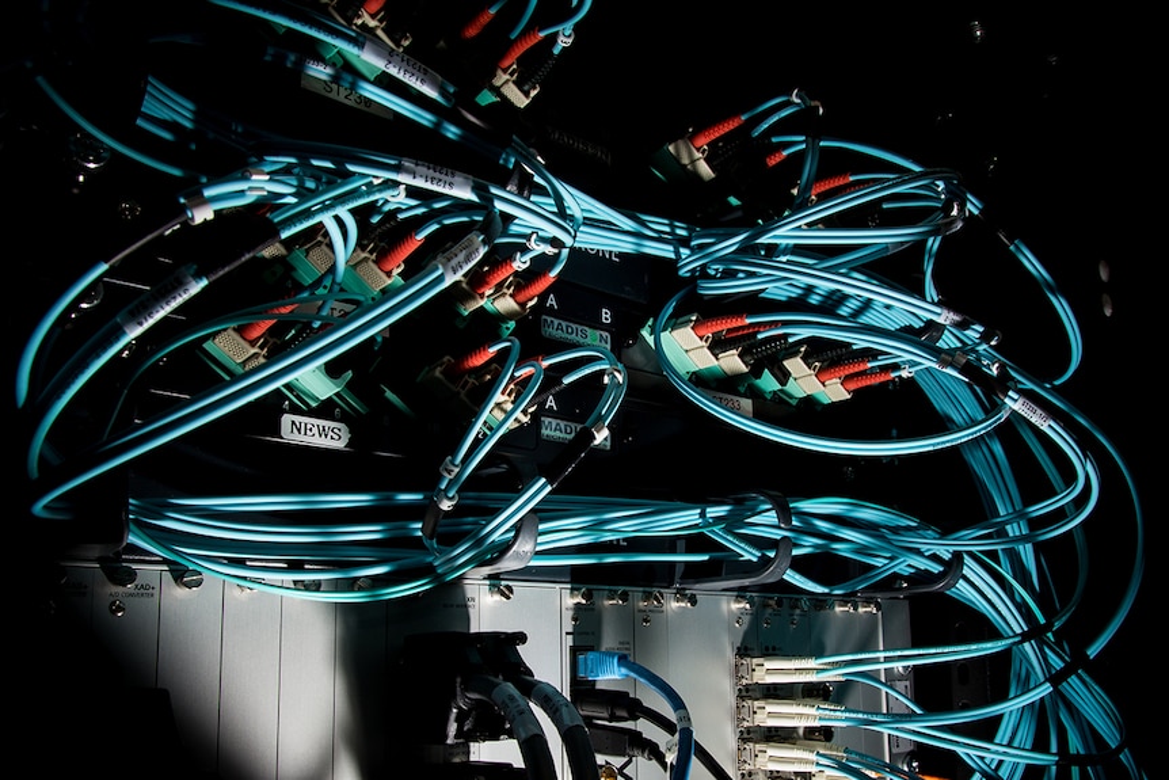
From the image, estimate how long the white label at (345,95) really is. Use millimetres. No need to be exact. Write numbers in words. Thirty-eight millimetres.
